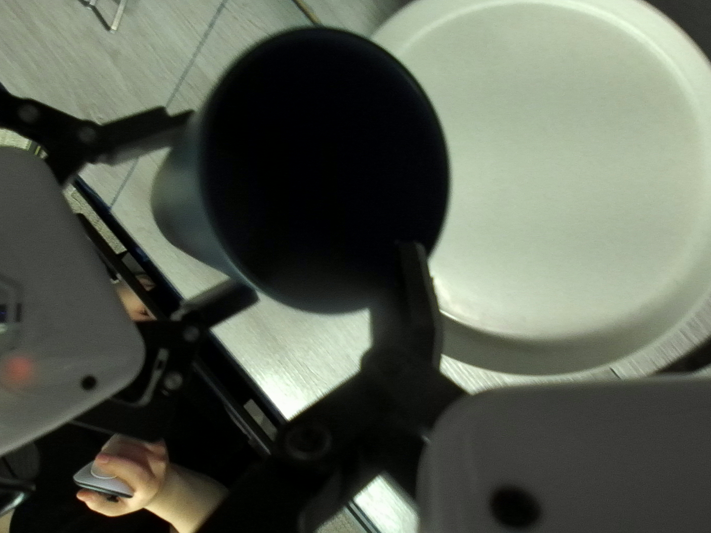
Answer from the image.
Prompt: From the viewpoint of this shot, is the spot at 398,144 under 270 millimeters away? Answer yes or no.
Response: Yes

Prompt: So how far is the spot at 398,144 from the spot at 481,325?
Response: Roughly 23.2 centimeters.

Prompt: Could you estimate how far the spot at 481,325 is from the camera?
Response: The camera is 39.0 centimeters from the spot at 481,325.

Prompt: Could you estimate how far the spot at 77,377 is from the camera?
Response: It's roughly 19.0 centimeters from the lens.

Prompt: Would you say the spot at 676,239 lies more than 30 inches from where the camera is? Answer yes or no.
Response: No

